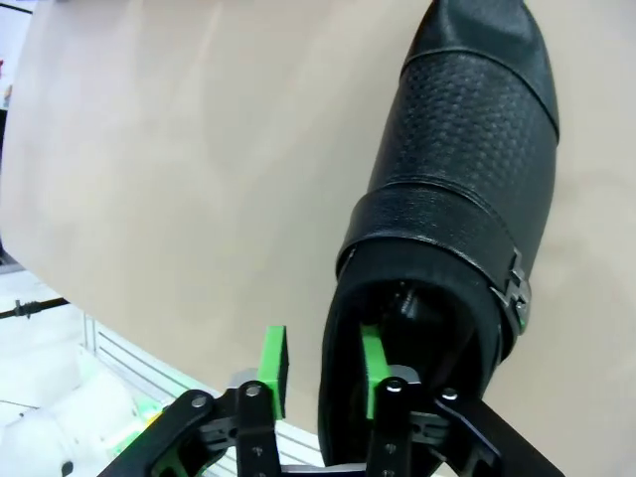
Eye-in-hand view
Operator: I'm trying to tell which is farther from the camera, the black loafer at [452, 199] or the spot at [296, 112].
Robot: The spot at [296, 112].
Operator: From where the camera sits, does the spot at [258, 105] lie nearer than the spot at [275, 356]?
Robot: No.
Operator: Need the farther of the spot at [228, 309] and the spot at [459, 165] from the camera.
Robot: The spot at [228, 309].
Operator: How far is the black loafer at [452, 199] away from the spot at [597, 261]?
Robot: 12.4 cm.
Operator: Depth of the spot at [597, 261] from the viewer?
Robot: 16.0 cm.
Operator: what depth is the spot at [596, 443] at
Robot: 16.4 cm.
